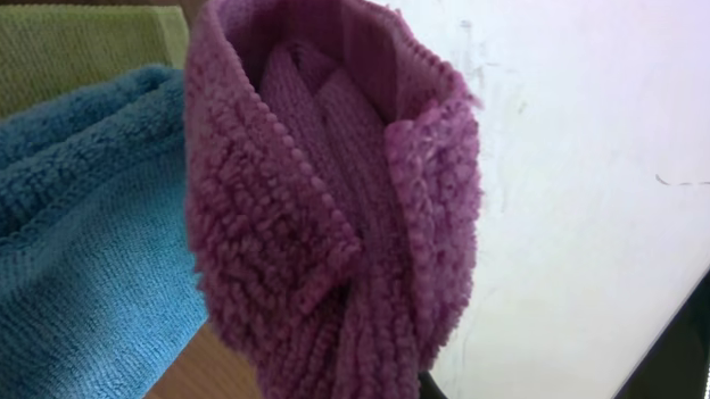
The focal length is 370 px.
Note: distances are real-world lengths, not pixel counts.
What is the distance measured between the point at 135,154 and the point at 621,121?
0.285 metres

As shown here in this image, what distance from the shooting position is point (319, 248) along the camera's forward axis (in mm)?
70

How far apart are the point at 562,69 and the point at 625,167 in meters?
0.093

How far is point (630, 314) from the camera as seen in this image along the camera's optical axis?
36.9 centimetres

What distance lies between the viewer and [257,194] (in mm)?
72

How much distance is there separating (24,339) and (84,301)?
1.7cm

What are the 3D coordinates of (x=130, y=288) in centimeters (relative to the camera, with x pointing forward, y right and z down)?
(13.6, -8.3, 3.3)

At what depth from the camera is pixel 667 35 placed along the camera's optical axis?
0.680ft

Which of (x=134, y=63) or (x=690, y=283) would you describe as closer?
(x=134, y=63)

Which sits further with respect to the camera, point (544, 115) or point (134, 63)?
point (544, 115)

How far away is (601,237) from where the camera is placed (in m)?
0.316

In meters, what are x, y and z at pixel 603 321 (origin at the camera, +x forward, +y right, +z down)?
(0.389, 0.268, 0.131)

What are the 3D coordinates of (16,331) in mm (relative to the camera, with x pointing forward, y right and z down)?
(105, -96, 37)

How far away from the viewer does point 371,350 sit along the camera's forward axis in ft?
0.201

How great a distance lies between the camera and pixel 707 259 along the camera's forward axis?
0.978ft

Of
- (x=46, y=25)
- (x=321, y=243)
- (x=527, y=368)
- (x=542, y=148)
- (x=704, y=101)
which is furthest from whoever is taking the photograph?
(x=527, y=368)

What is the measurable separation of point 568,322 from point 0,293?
47.1cm

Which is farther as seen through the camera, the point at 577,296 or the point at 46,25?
the point at 577,296

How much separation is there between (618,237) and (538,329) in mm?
177

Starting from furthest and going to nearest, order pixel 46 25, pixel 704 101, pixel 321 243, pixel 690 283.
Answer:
pixel 690 283 > pixel 704 101 > pixel 46 25 > pixel 321 243

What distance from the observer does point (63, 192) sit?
0.367ft

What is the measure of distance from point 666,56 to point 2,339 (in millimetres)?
327

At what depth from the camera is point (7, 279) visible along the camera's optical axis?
0.331 ft
